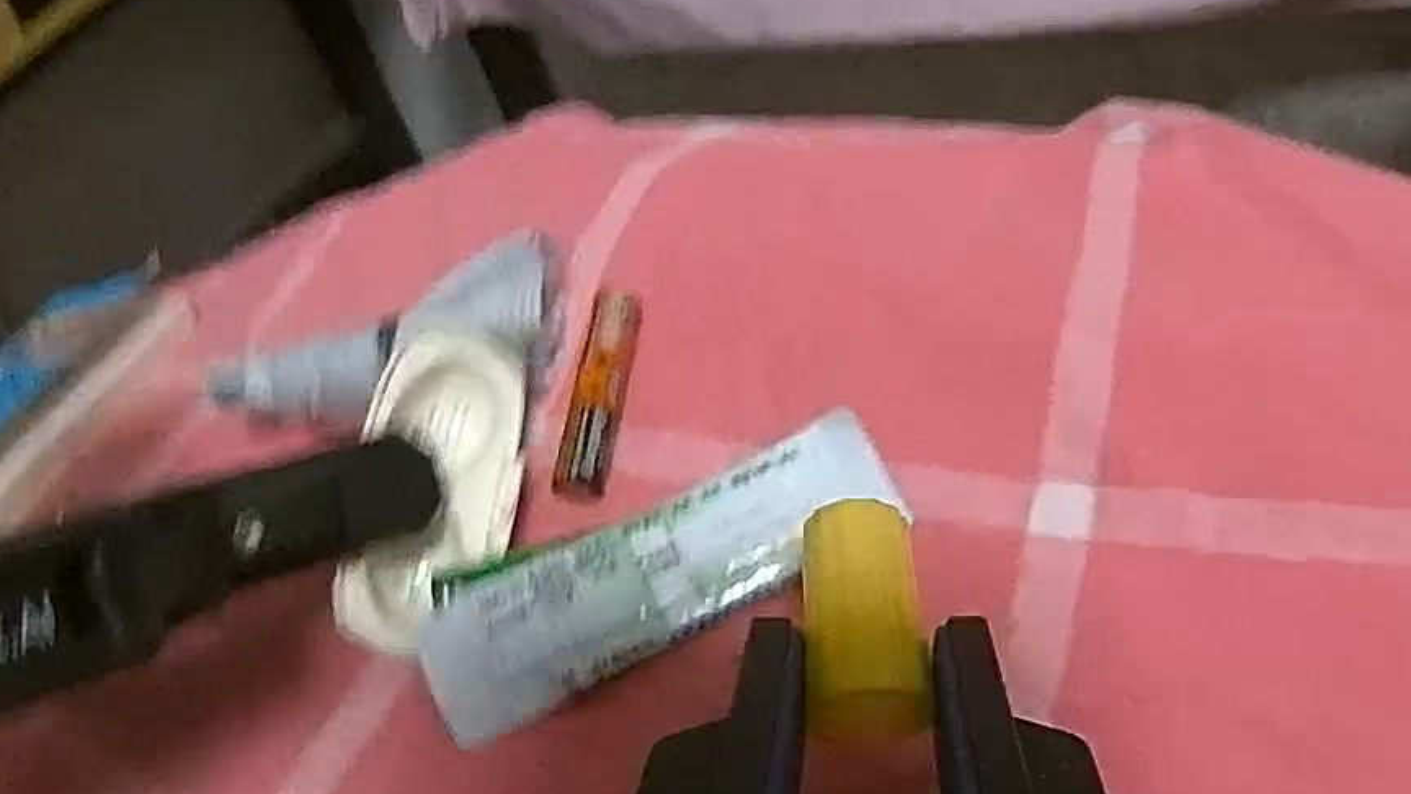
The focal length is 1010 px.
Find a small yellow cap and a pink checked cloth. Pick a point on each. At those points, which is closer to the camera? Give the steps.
Small yellow cap: at (858, 575), depth ≈ 12.4 cm
Pink checked cloth: at (1274, 441), depth ≈ 14.9 cm
Compare the depths: 12.4 < 14.9
Closer: small yellow cap
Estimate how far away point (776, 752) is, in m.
0.092
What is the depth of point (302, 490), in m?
0.137
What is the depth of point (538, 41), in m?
1.133
